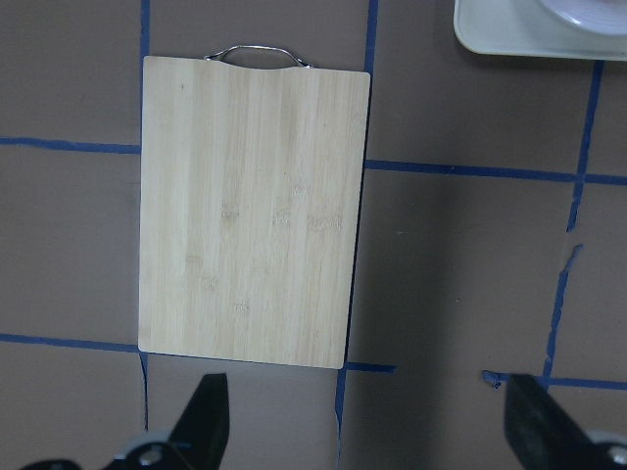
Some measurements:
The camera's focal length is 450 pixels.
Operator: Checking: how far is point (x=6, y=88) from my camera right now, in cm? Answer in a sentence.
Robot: Point (x=6, y=88) is at a depth of 50.4 cm.
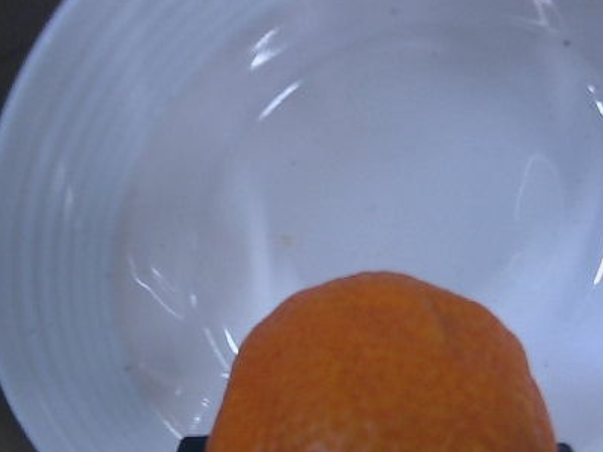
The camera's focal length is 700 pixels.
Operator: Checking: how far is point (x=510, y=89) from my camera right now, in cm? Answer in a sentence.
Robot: Point (x=510, y=89) is at a depth of 18.3 cm.
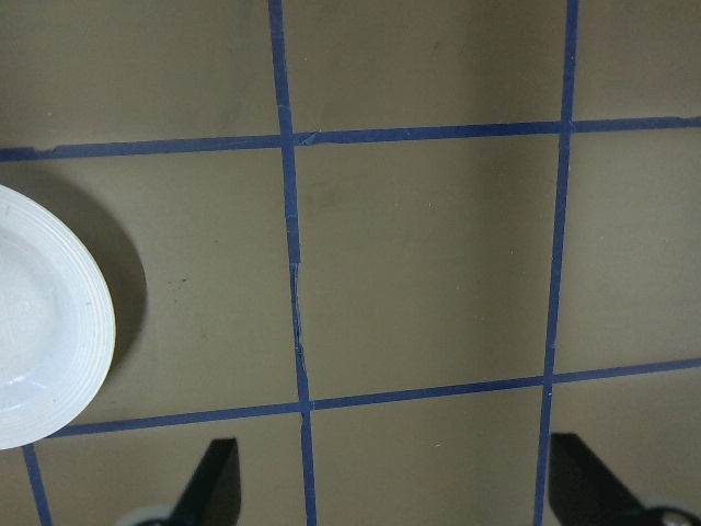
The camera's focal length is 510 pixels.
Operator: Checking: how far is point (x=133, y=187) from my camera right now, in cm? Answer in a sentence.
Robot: Point (x=133, y=187) is at a depth of 40.2 cm.
